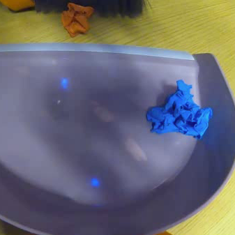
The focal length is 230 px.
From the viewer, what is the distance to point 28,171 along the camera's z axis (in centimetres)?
15.2

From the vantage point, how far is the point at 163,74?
0.184 m

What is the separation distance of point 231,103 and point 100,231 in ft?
0.447

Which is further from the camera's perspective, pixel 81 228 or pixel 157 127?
pixel 157 127

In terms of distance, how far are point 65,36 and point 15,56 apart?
75 millimetres

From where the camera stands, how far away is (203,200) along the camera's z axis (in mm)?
121

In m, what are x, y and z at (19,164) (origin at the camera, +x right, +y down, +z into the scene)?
(-0.073, 0.040, 0.153)

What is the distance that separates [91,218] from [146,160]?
63 millimetres

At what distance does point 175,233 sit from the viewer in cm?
16.9

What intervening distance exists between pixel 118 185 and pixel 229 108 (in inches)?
4.20

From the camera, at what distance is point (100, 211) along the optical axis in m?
0.143

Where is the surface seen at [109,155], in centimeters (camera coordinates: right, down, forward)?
(-0.6, 3.3, 16.5)

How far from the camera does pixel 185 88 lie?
177 millimetres

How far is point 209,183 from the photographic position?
0.440 feet

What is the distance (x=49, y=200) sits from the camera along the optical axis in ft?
0.469

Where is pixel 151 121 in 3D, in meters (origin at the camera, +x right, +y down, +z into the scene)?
(0.027, 0.003, 0.173)

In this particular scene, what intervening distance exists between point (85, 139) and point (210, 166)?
0.315 feet

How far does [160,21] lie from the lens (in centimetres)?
25.5

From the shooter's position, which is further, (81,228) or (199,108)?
(199,108)

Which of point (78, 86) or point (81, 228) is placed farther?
point (78, 86)

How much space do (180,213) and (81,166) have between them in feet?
0.263
